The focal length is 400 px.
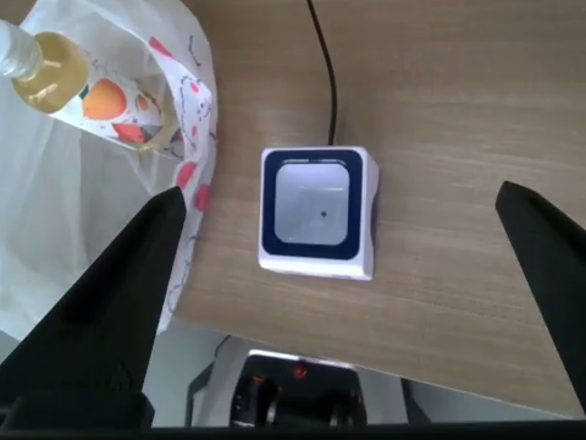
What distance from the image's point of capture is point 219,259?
1.396ft

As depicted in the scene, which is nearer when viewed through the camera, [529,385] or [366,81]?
[529,385]

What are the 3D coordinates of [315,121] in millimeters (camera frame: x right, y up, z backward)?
(24, 103, -415)

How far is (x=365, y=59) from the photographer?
409mm

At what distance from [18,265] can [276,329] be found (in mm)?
265

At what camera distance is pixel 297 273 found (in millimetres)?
374

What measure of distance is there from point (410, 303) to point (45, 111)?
0.37 meters

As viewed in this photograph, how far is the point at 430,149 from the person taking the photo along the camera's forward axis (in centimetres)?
37.5

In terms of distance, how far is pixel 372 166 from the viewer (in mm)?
356

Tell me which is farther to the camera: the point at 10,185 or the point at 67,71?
the point at 10,185

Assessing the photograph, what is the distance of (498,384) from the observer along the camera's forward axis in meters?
0.33

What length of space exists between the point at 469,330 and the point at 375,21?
32.0cm

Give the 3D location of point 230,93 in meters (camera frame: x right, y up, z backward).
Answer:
(-0.071, 0.144, -0.457)

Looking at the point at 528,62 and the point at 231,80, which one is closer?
the point at 528,62

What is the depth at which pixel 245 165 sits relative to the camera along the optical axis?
0.43m

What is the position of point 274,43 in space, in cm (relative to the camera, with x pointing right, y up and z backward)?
(-2.1, 20.0, -45.0)

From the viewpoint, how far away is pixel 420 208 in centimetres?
37.0

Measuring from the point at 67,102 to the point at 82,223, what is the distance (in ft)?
0.55

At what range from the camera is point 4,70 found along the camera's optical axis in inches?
12.35

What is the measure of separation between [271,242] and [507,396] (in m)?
0.24
